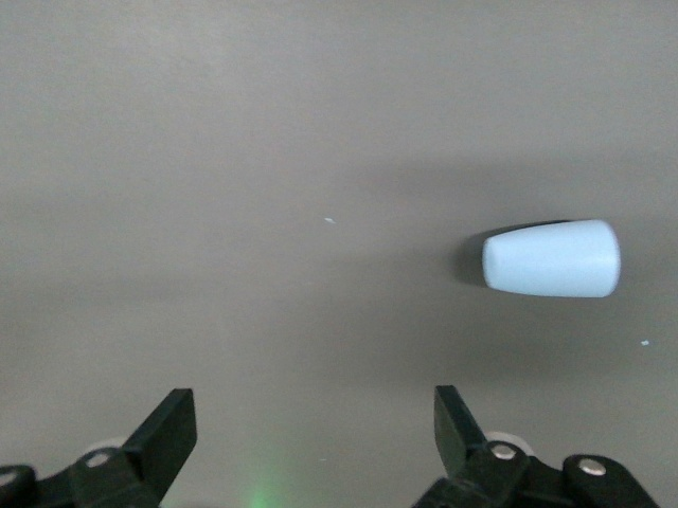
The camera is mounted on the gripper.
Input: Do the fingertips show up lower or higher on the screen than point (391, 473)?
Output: higher
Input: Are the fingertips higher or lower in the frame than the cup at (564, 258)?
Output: lower
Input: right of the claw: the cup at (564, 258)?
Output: yes
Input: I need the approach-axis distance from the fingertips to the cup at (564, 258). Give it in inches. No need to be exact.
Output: 9 in
